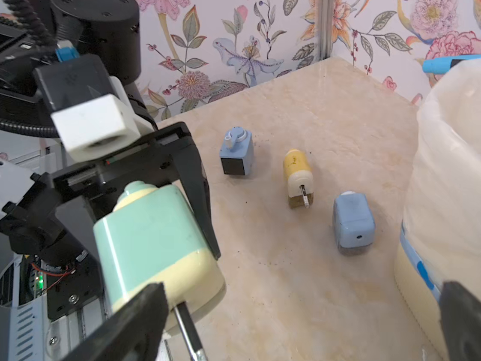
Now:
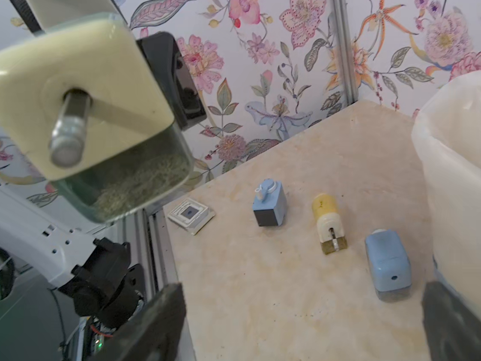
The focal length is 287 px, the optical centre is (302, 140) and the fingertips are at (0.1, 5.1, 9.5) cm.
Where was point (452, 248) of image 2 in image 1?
[431, 223]
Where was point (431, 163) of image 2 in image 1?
[435, 146]
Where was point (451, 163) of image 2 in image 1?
[461, 151]
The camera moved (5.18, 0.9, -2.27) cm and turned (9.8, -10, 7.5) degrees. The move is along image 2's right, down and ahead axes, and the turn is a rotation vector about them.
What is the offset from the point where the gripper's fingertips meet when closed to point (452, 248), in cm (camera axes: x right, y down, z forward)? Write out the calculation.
Same point in image 1: (431, 223)
Lens distortion: small
Corrected for the turn = (431, 223) rotated by (-9.8, 10, -7.5) degrees = (524, 267)
Disparity in x = 524 - 452 = 72 px
Pixels from centre = 524 - 302 = 222 px
Depth = (focal length * move right - pixels from centre * move ahead) / disparity = (287 * 5.18 - 222 * (-2.27)) / 72 = (1486.66 - (-503.94)) / 72 = 1990.6 / 72 = 27.6 cm
Right of the camera ~ 14.5 cm
Down from the camera ~ 9.7 cm
From the fingertips = (right, down, depth) - fingertips = (14.5, 9.7, 27.6) - (0.1, 5.1, 9.5) = (14.4, 4.6, 18.1) cm
Between the fingers? no
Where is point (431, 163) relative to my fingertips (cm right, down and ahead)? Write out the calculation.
Same point in image 1: (435, 146)
Lens distortion: small
Corrected for the turn = (435, 146) rotated by (-9.8, 10, -7.5) degrees = (507, 176)
Disparity in x = 507 - 431 = 76 px
Pixels from centre = 507 - 302 = 205 px
Depth = (focal length * move right - pixels from centre * move ahead) / disparity = (287 * 5.18 - 205 * (-2.27)) / 76 = (1486.66 - (-465.35)) / 76 = 1952.01 / 76 = 25.7 cm
Right of the camera = (x - centre x) * depth / focal length = (431 - 302) * 25.7 / 287 = 11.6 cm
Down from the camera = (y - centre y) * depth / focal length = (163 - 140) * 25.7 / 287 = 2.1 cm
From the fingertips = (right, down, depth) - fingertips = (11.6, 2.1, 25.7) - (0.1, 5.1, 9.5) = (11.5, -3.0, 16.2) cm
Between the fingers? no
